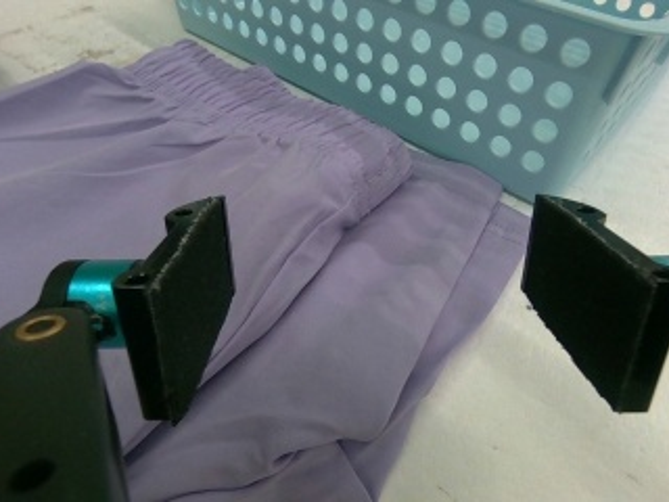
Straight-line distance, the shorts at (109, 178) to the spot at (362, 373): 126 mm.
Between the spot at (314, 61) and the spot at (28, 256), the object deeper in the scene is the spot at (314, 61).
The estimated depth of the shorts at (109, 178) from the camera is 183 mm.
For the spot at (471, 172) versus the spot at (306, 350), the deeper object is the spot at (471, 172).
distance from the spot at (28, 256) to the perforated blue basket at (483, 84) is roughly 185 mm
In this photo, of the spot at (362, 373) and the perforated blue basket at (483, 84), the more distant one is the perforated blue basket at (483, 84).
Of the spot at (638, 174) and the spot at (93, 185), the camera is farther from the spot at (638, 174).
